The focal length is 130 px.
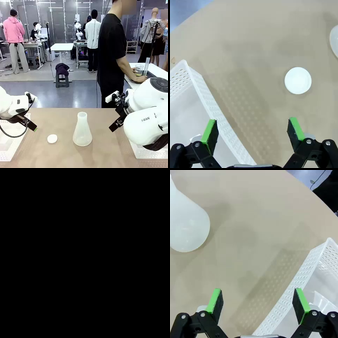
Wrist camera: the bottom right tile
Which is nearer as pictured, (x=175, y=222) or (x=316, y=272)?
(x=175, y=222)

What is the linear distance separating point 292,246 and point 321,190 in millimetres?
809

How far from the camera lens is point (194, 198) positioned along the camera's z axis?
0.862 ft

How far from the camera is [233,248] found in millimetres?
262

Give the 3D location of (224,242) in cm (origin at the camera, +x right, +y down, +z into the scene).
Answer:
(-6.2, -2.5, 26.1)

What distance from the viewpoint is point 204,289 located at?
0.786ft

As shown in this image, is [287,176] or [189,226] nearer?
[189,226]

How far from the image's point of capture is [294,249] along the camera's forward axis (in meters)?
0.29

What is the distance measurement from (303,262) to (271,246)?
0.09m

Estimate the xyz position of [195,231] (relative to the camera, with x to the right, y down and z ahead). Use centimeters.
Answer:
(-10.2, -4.0, 20.3)

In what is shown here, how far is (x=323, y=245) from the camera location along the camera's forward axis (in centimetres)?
22.9

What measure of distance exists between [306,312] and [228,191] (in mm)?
296

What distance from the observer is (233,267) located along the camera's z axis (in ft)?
0.84

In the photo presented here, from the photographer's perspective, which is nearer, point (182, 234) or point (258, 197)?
point (182, 234)

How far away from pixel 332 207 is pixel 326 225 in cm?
63.5

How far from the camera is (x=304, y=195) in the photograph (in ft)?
1.06

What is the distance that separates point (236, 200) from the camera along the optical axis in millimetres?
280

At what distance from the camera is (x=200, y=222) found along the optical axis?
8.07 inches

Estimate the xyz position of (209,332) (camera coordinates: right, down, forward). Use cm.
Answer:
(-3.2, 5.7, 7.5)

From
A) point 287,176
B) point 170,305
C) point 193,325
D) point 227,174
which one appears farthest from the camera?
point 287,176

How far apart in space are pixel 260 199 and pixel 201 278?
9.00 inches

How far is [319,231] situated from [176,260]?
36.2cm

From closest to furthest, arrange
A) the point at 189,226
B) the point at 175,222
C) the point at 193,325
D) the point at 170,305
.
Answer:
the point at 193,325 < the point at 175,222 < the point at 189,226 < the point at 170,305
